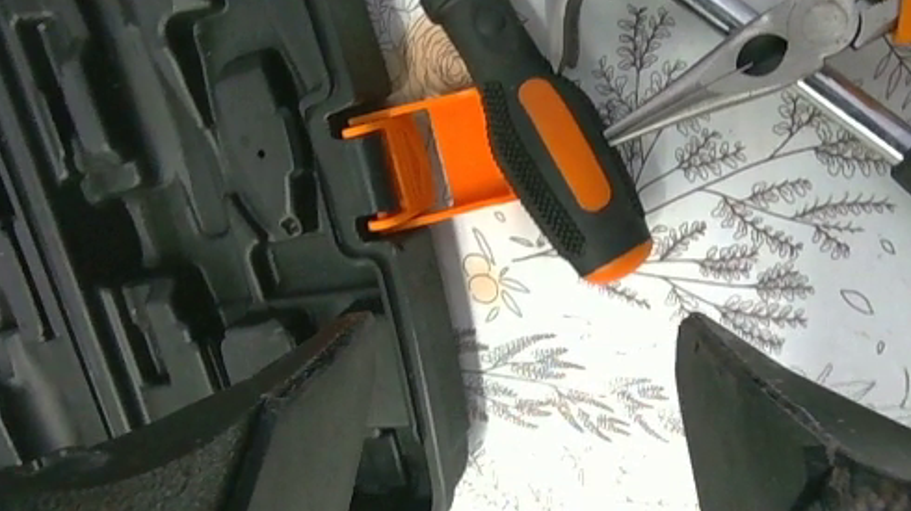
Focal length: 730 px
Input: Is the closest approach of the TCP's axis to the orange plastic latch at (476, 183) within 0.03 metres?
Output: Nope
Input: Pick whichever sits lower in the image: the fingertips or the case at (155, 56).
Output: In the image, the fingertips appear lower than the case at (155, 56).
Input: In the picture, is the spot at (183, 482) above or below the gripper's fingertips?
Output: In the picture, the spot at (183, 482) is below the gripper's fingertips.
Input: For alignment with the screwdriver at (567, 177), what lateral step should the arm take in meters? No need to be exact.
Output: 0.01 metres right, roughly.
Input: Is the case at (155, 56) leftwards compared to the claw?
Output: Yep
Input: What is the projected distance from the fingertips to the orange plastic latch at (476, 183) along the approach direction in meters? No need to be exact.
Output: 0.08 metres along the approach axis.
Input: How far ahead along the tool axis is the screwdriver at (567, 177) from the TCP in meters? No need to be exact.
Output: 0.05 metres or so.
